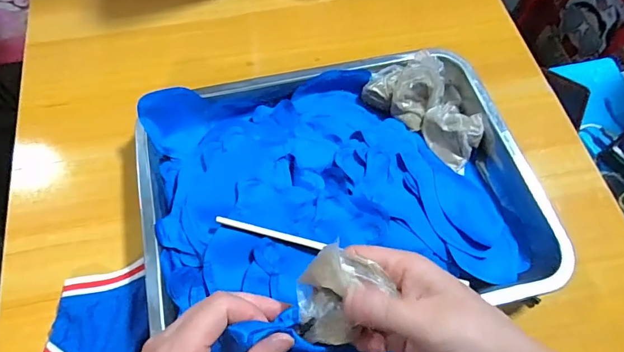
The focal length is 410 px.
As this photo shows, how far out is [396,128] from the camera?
44.3 cm

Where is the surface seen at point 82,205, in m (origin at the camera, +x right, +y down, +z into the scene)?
(-0.234, 0.030, 0.407)

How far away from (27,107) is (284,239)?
0.34m

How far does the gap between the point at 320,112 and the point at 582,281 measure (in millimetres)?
300

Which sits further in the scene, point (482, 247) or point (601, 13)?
point (601, 13)

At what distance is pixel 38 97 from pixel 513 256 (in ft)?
1.74

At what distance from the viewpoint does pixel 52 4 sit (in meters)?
0.54

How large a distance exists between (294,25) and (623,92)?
53.5 centimetres

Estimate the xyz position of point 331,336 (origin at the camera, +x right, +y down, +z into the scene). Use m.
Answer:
(0.011, 0.092, 0.240)

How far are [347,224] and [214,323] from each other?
6.88 inches

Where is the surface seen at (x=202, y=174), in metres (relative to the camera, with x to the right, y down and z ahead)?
(-0.106, -0.001, 0.389)

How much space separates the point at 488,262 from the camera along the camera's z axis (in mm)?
385

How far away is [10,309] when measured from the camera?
0.36 meters

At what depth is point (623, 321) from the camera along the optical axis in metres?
0.40

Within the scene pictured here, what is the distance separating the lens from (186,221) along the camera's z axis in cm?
35.7

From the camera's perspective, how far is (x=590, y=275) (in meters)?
0.41

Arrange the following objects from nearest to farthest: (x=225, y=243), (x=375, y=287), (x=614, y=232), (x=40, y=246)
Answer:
(x=375, y=287) → (x=225, y=243) → (x=40, y=246) → (x=614, y=232)

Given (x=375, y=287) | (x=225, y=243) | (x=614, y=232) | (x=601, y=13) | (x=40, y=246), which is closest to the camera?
(x=375, y=287)

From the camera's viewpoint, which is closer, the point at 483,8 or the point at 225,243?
the point at 225,243

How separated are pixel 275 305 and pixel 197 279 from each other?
11.0cm

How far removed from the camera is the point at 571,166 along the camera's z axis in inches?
18.67

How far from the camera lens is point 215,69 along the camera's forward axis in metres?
0.49
